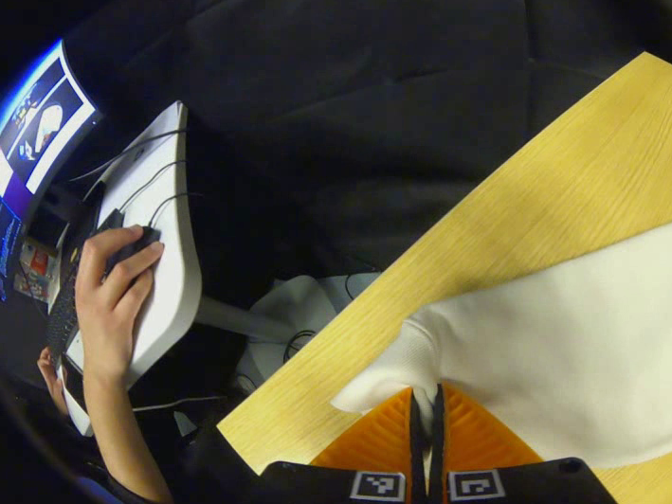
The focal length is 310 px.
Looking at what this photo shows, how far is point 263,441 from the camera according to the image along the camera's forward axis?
168 mm

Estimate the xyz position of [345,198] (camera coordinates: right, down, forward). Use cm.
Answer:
(2.2, -16.9, 83.8)

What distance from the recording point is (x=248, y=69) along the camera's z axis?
1.576 ft

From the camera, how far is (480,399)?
0.129 meters

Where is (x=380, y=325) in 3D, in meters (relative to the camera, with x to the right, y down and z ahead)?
(0.025, 0.049, 0.171)

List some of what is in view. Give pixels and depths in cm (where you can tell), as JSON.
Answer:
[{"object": "monitor", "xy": [29, 136]}, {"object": "white desk", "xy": [163, 231]}, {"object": "wooden table", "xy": [584, 193], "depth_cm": 15.3}, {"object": "cream long-sleeved garment", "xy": [632, 335], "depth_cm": 10.2}]

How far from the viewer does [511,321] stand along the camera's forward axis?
139 mm

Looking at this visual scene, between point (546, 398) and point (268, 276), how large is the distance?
1.069 meters

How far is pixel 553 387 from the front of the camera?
11.4 cm

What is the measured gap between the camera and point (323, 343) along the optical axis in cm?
17.9

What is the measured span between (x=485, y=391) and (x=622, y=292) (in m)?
0.107

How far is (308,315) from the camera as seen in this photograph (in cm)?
111.3

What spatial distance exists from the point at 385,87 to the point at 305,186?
1.180ft

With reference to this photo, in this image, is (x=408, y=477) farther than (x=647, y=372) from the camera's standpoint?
No

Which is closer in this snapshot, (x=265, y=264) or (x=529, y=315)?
(x=529, y=315)

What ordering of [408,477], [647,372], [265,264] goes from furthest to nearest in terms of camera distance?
[265,264]
[647,372]
[408,477]

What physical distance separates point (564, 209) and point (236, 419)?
11.22 inches

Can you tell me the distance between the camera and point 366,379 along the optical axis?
0.461 feet
